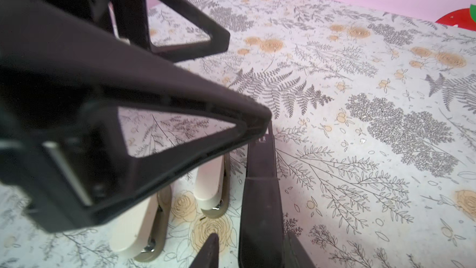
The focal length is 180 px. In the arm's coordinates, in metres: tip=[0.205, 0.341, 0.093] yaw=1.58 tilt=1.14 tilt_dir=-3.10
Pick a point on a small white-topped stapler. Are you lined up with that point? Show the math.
Small white-topped stapler: at (212, 179)
Spot straight below the gripper: (250, 246)
Error right in the image ~ -0.035 m
Error up in the image ~ 0.055 m
Image right, in the arm's axes = (cos(yaw), sin(yaw)) = (cos(1.58), sin(1.58)) = (-0.009, 1.000)
Image up, in the arm's axes = (-sin(yaw), cos(yaw)) = (-1.000, -0.009)
Move = error right * image right + error up * image up = -0.035 * (-0.009, 1.000) + 0.055 * (-1.000, -0.009) = (-0.055, -0.035) m
New position = tip + move = (0.205, 0.341) + (-0.055, -0.035) = (0.150, 0.306) m
Distance to move = sqrt((-0.055)**2 + (-0.035)**2) = 0.065 m
Lined up (within 0.02 m)? 0.065 >= 0.02, so no
